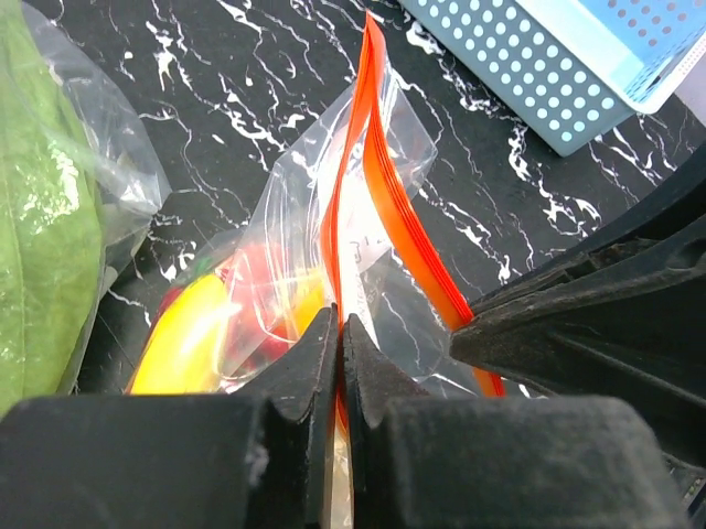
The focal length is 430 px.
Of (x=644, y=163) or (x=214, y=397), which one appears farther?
(x=644, y=163)

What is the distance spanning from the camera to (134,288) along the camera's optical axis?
0.275 m

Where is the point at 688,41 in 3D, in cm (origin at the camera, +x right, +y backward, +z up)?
(31.5, -39.2, 20.7)

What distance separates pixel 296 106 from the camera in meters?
0.346

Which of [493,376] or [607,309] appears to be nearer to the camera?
[607,309]

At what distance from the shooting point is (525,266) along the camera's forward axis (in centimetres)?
35.4

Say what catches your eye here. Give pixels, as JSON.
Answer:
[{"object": "yellow banana", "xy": [188, 343]}]

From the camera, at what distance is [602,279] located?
11.8 centimetres

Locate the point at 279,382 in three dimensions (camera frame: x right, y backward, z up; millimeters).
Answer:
(-13, -85, -23)

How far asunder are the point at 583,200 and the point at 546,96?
0.100 meters

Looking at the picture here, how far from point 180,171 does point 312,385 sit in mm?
264

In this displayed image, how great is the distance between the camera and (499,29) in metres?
0.350

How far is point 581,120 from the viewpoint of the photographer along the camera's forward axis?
0.356m

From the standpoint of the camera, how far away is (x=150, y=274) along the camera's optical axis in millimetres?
280

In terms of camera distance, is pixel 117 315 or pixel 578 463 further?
pixel 117 315

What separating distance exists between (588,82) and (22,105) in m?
0.373

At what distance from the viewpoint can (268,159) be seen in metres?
0.326

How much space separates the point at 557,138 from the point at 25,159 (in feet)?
1.282
